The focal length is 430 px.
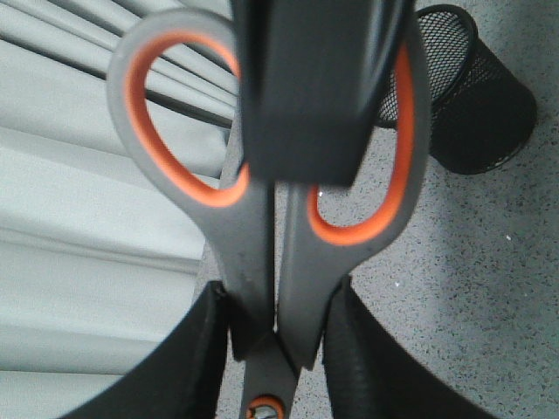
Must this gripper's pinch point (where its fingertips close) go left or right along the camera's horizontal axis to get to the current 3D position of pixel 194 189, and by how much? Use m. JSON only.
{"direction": "left", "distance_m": 0.017}

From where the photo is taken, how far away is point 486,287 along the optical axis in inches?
11.72

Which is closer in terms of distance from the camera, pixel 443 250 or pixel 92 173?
pixel 443 250

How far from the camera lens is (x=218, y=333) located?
0.287 ft

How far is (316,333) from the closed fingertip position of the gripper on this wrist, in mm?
14

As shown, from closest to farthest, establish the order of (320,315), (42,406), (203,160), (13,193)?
(320,315) < (42,406) < (13,193) < (203,160)

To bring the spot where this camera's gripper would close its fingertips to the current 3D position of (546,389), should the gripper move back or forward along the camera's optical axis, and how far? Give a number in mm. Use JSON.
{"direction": "forward", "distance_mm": 135}

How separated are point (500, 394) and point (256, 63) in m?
0.289

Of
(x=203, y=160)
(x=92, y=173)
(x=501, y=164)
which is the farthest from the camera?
(x=203, y=160)

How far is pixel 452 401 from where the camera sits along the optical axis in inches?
2.57

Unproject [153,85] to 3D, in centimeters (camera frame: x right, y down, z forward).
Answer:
(-19.4, -16.5, 66.4)

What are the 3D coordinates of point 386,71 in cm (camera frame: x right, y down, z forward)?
(1.5, -1.7, 6.1)

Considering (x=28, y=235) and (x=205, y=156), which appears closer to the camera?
(x=28, y=235)

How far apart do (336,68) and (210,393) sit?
6.1cm

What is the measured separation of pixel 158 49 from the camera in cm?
8.1

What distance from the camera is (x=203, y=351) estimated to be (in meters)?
0.078

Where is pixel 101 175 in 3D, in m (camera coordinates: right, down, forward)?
(-0.226, -0.021, 0.548)

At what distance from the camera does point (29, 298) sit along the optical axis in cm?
47.5

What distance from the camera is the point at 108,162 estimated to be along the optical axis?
566 mm

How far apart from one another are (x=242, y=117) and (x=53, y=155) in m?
0.524

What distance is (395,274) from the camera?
14.09 inches

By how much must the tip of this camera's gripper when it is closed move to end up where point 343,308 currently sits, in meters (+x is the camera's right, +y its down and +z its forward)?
(0.015, -0.007, -0.020)

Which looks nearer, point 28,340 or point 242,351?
point 242,351

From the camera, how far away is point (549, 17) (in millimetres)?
334

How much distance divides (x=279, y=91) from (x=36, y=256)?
537mm

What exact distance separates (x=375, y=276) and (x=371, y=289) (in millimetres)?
12

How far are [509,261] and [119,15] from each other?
0.627m
